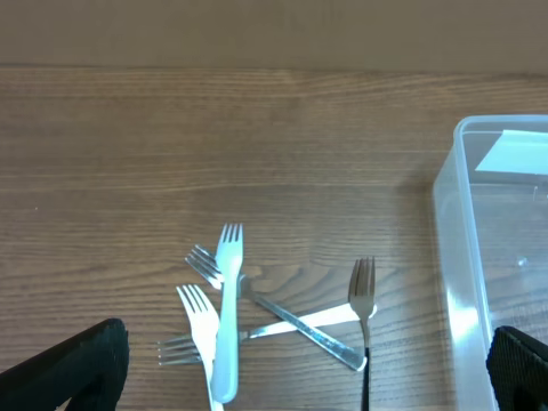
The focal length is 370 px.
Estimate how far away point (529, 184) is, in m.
0.398
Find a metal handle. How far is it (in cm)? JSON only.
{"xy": [346, 354], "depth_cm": 32.8}
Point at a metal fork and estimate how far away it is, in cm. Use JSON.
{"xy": [361, 292], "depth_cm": 35.2}
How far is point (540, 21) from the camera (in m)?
0.403
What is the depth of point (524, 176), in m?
0.387
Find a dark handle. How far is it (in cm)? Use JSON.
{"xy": [367, 375], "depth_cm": 32.1}
